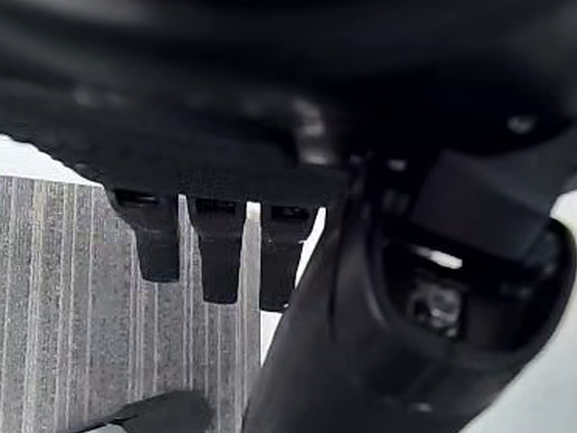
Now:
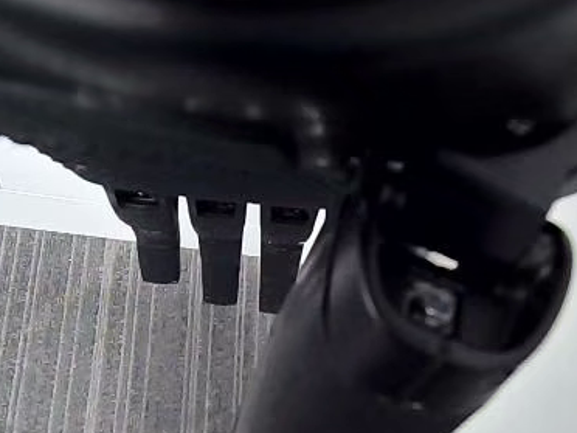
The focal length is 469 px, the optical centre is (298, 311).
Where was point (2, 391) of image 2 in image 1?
out of view
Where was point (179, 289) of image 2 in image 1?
[120, 235]
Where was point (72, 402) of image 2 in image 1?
[8, 358]
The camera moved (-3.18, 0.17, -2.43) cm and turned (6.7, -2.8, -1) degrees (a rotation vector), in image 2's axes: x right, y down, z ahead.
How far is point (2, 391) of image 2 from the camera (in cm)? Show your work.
Match in image 1: out of view, so can't triangulate
Depth: about 55.3 cm
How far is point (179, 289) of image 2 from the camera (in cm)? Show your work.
Match in image 1: (120, 235)
Lens distortion: small
With the camera's turn undone = (120, 235) rotated by (-6.7, 2.8, 1) degrees = (149, 289)
Disparity in x = 149 - 179 = -30 px
Pixels from centre = 149 - 298 = -149 px
Depth = (focal length * move right - pixels from centre * move ahead) / disparity = (469 * (-3.18) - (-149) * (-2.43)) / (-30) = (-1491.42 - 362.07) / (-30) = -1853.49 / (-30) = 61.8 cm
